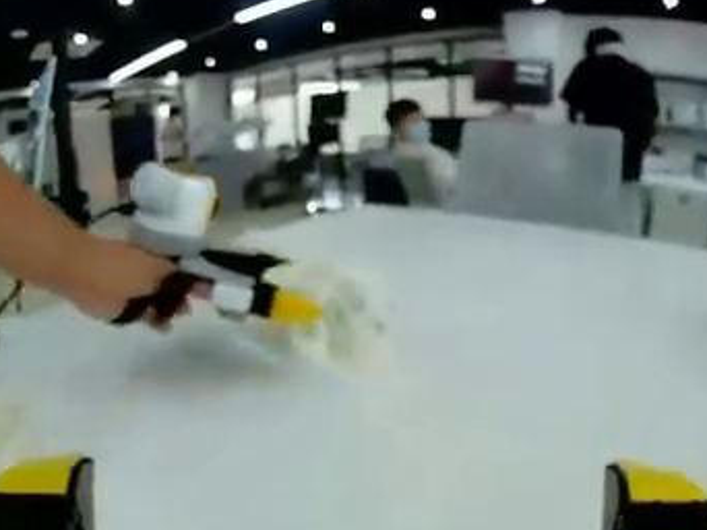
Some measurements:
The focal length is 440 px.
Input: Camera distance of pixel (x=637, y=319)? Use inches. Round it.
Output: 18 inches
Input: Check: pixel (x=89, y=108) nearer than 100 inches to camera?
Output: no
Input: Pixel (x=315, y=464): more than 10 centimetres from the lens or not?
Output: yes
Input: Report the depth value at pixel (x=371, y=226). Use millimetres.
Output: 1010 millimetres
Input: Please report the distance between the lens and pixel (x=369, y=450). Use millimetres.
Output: 292 millimetres
